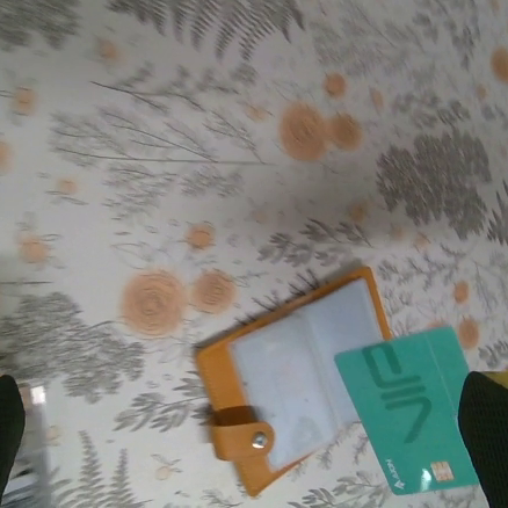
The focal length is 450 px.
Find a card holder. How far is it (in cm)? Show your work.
Position in the image: (277, 394)
Opposite edges: (266, 314), (334, 438)
Span in the image = sqrt((334 - 266)^2 + (438 - 314)^2) = 141 px
Physical span: about 10.2 cm
Depth = focal length * physical span / span in the image = 450 * 10.2 / 141 = 32.6 cm
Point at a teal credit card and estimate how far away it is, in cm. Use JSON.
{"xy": [404, 383], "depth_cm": 19.2}
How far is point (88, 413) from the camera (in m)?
0.262
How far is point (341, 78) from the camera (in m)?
0.373
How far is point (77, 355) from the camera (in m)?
0.263
